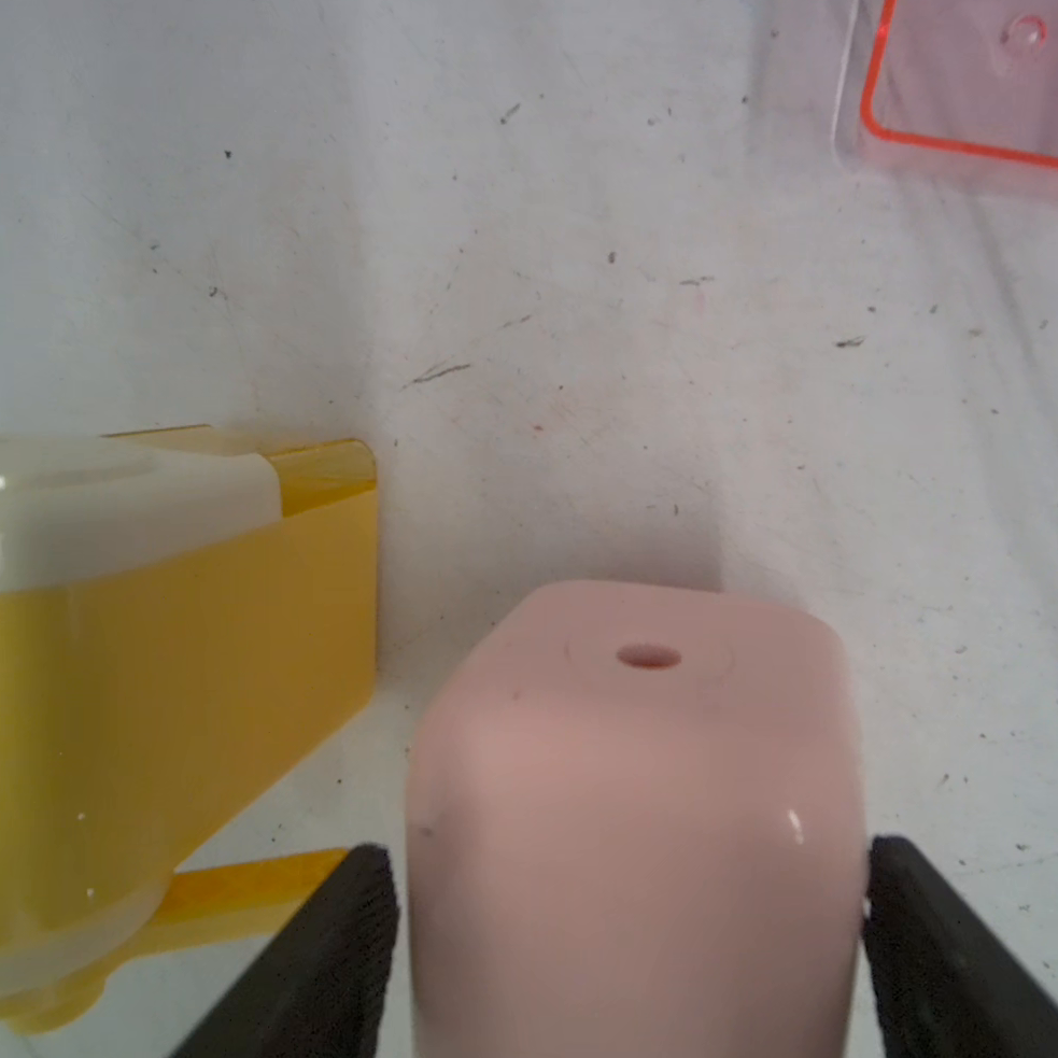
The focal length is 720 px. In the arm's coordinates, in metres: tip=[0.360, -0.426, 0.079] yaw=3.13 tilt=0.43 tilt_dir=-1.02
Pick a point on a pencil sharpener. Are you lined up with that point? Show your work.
Pencil sharpener: at (634, 818)
Where the gripper would land: (587, 866)
Offset right in the picture ≈ 0.010 m
Offset up in the picture ≈ 0.020 m
Picture right, in the arm's axes = (cos(yaw), sin(yaw)) = (cos(3.13), sin(3.13)) = (-1.000, 0.012)
Picture up, in the arm's axes = (-sin(yaw), cos(yaw)) = (-0.012, -1.000)
Move = offset right × picture right + offset up × picture up = 0.010 × (-1.000, 0.012) + 0.020 × (-0.012, -1.000) = (-0.010, -0.020) m
Target = tip + move = (0.360, -0.426) + (-0.010, -0.020) = (0.350, -0.446) m
Length of the move = √((-0.010)² + (-0.020)²) = 0.022 m
Lined up (within 0.02 m)? 0.022 ≥ 0.02, so no
